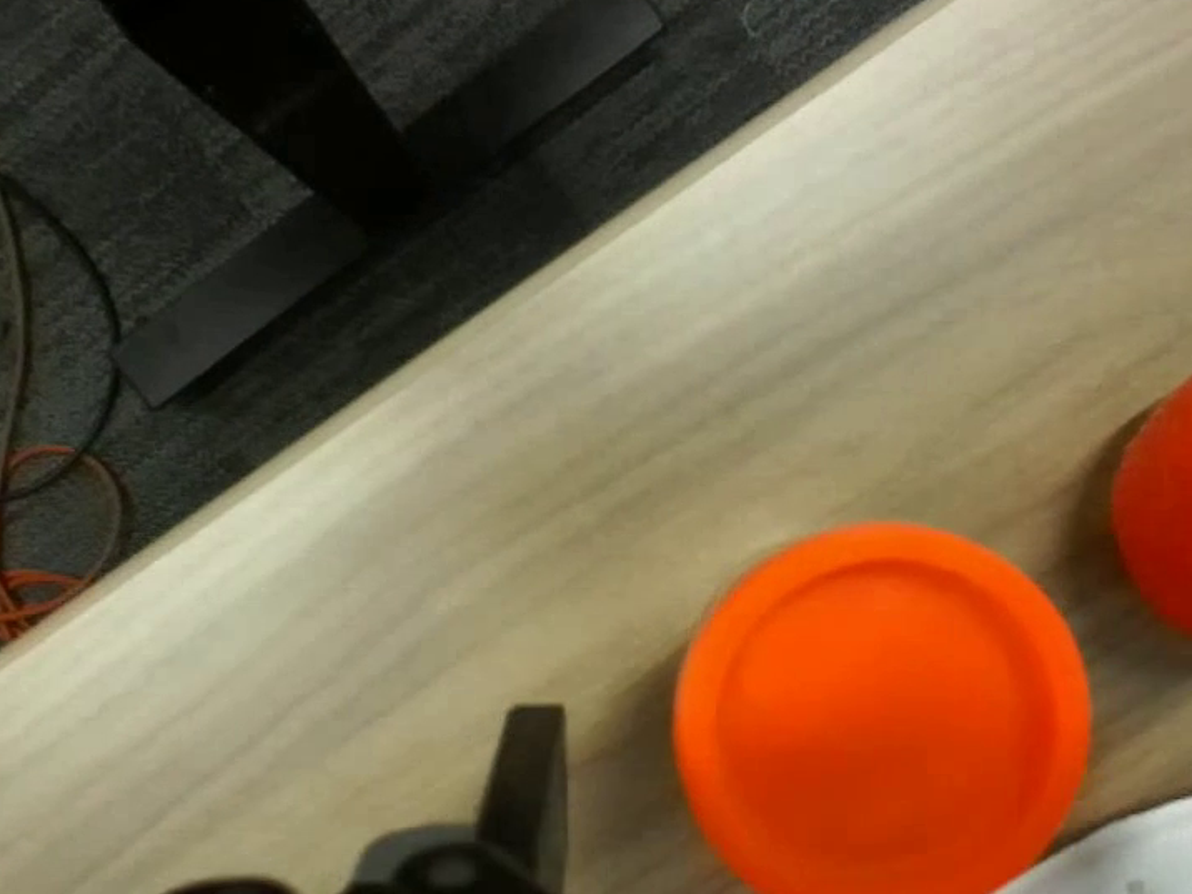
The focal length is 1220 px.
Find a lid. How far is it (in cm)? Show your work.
Pixel: (879, 685)
Edges: (710, 838), (1055, 608)
Span in the image = √((1055 − 710)² + (838 − 608)²) = 415 px
Real span ≈ 5.1 cm
Distance = focal length × real span ÷ span in the image = 1220 × 5.1 ÷ 415 = 15.0 cm
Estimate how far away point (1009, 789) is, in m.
0.15
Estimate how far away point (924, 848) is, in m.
0.15
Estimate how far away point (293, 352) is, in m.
1.25
